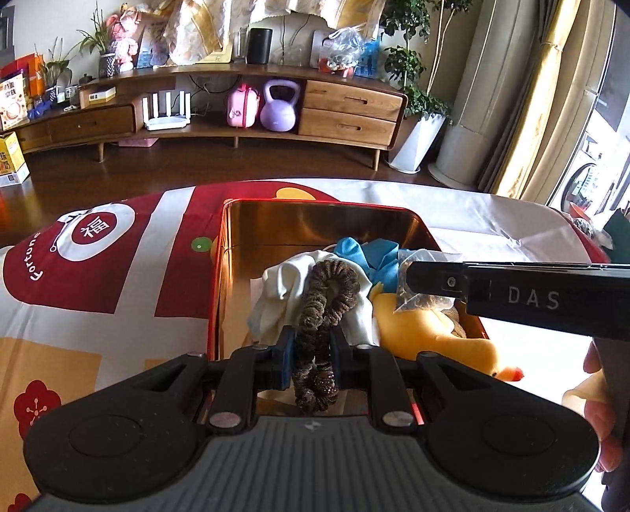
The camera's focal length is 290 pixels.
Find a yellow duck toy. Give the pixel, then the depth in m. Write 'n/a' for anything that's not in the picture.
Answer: (432, 339), 0.159 m
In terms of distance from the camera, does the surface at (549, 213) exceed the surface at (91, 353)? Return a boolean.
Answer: True
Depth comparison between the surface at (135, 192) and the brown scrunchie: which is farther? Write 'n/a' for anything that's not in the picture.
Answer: The surface at (135, 192).
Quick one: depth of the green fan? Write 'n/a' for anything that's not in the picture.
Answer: n/a
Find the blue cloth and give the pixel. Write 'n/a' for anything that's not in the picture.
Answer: (354, 248)
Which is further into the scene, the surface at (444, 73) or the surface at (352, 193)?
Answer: The surface at (444, 73).
